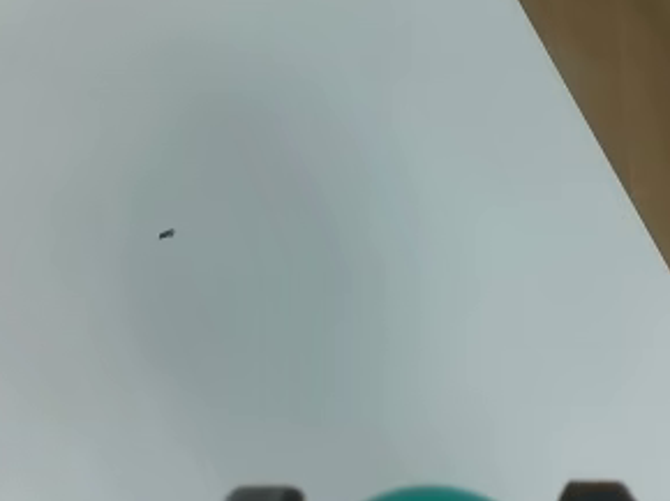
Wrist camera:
### Next, the distance between the spot at pixel (287, 250) and the spot at pixel (551, 349). (in centimetres) Leave out the unit.
14.8

### The spot at pixel (382, 458) vs the spot at pixel (551, 349), which is nearer the lens?
spot at pixel (382, 458)

### In three-dimensional space, how far apart are the spot at pixel (382, 458) and the spot at pixel (356, 370)? (in centimetres) Leave out the unit.
3.4

### Where along the depth axis is the spot at pixel (356, 370), counting from the camera? (in centimetres) Leave out the unit.
51.7

